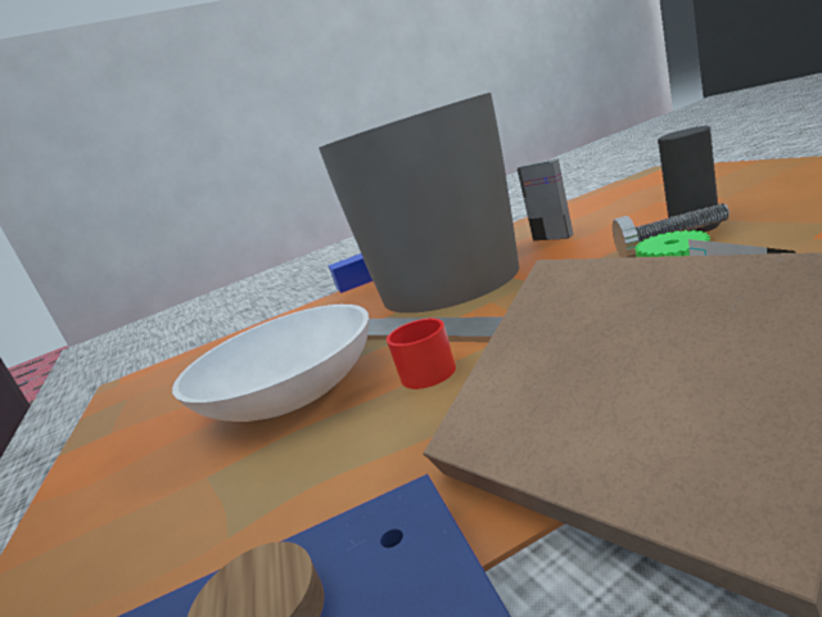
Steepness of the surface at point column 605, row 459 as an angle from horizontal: 23 deg
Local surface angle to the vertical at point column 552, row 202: 0 deg
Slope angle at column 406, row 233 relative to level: 86 deg
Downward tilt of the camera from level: 18 deg
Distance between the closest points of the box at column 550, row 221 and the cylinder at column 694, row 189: 80 mm
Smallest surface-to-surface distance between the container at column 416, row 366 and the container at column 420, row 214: 77 mm
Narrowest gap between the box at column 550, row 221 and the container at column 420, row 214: 34 mm
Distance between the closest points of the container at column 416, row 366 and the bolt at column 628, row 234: 144 mm
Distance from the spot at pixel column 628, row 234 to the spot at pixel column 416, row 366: 173 mm
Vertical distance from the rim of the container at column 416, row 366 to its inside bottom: 22 mm
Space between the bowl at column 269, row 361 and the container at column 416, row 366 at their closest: 15 mm
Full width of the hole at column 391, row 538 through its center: 7 mm
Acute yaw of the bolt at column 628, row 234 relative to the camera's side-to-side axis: 4 deg
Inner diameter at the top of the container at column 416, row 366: 28 mm
